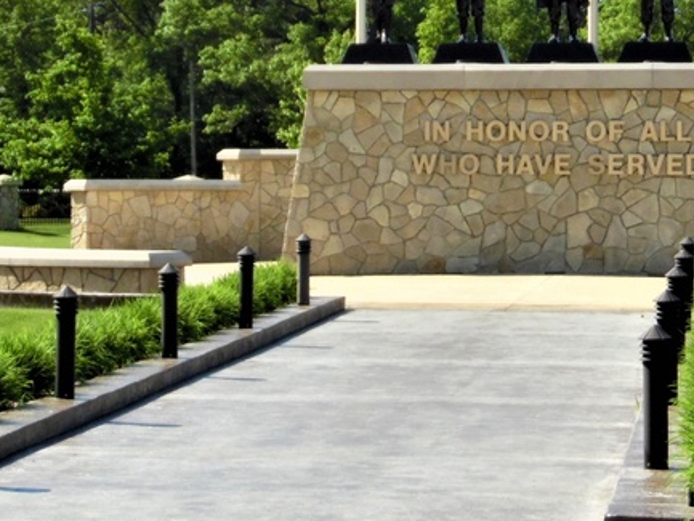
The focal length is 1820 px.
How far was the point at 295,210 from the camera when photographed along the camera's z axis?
2704 cm

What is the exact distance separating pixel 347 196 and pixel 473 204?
189 cm

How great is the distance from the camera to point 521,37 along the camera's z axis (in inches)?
2517

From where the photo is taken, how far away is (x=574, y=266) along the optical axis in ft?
86.2

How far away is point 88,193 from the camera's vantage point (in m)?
29.3

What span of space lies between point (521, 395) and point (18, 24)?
5979cm

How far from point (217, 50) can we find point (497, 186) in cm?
3789

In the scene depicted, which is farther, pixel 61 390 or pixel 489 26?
pixel 489 26

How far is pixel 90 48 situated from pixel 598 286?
31.8 m

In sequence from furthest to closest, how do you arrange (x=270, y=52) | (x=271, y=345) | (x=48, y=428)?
(x=270, y=52)
(x=271, y=345)
(x=48, y=428)

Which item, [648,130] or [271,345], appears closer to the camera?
[271,345]

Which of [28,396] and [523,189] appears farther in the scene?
[523,189]

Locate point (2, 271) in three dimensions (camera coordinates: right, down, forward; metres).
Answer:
(-4.15, 0.13, 22.02)

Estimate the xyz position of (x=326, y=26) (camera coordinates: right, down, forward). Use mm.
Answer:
(-739, -8276, 64117)

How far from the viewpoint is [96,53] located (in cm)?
5350

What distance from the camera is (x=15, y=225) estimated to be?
47486 mm

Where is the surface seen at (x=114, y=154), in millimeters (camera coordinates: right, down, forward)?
(-6504, -2964, 50959)

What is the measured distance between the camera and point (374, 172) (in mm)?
26747

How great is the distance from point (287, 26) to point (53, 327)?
5112 cm

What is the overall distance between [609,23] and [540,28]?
112 inches

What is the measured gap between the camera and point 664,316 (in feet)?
42.2

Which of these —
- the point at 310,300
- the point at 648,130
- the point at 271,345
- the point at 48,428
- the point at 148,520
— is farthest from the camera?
the point at 648,130

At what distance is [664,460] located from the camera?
32.7 ft
